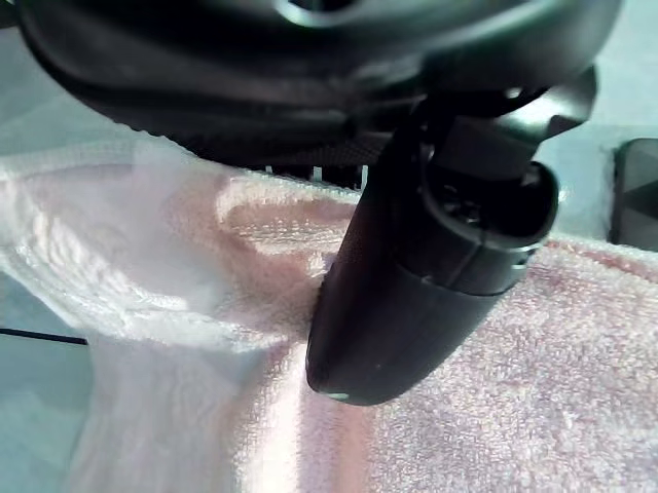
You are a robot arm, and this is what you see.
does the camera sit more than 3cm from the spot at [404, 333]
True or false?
True.
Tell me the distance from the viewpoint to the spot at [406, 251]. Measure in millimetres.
56mm or so.
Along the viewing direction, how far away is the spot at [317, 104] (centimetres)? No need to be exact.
That's 5cm.
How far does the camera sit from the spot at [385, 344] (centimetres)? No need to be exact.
6cm, roughly.
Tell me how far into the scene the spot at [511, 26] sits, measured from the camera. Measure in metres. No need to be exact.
It's 0.04m away.
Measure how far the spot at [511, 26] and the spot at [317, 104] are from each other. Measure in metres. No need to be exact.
roughly 0.03m
